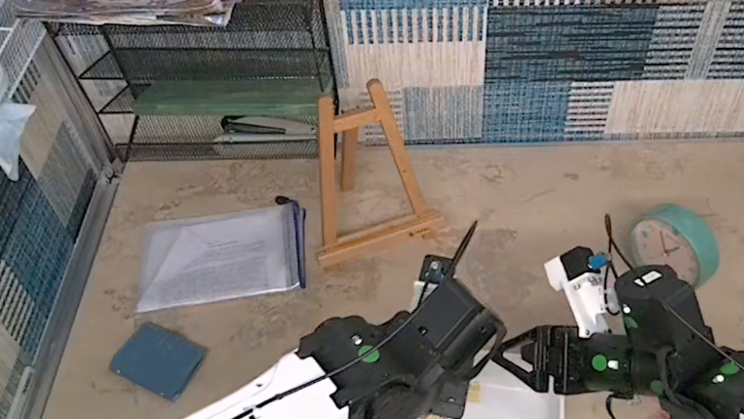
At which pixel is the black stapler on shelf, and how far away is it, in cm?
(234, 122), 112.1 cm
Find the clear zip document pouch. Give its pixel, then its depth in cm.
(189, 262), 108.1 cm
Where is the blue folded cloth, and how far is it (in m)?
(154, 353), 0.978 m
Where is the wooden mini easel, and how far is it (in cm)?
(371, 196), 116.9 cm
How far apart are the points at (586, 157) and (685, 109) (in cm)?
18.1
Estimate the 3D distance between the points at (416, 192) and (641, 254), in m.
0.331
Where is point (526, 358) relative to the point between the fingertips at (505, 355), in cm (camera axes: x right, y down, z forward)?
2.5, 0.7, 1.6
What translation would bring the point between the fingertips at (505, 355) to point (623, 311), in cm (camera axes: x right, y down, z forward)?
9.1, -6.7, -14.8
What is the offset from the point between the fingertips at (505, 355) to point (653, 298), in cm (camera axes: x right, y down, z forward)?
11.1, -8.1, -17.4
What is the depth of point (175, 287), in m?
1.055
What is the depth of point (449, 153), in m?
1.225
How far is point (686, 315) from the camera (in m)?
0.642
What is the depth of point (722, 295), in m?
1.033
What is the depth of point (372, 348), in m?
0.546
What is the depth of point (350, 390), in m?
0.514
